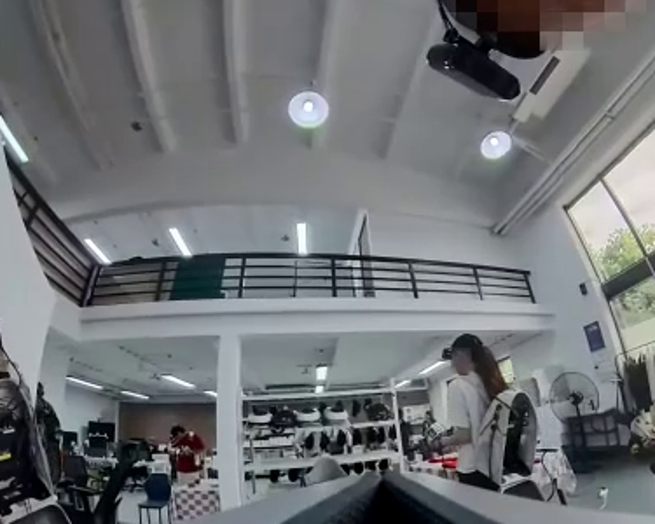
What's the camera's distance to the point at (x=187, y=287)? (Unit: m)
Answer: 3.7 m.
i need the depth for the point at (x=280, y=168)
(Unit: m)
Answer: 5.1 m.
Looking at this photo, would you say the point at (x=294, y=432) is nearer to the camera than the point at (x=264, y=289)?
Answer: Yes.
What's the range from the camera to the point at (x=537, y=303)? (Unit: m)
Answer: 4.0 m.
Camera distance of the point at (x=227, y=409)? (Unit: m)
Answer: 2.6 m.
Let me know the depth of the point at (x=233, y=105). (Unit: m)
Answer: 4.4 m.
